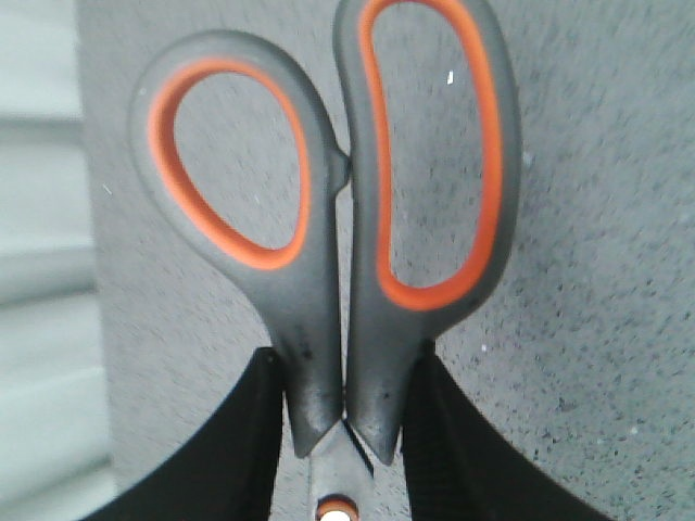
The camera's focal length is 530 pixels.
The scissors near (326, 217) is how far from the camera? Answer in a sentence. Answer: Along the camera's viewing axis, the scissors near (326, 217) is 0.102 meters out.
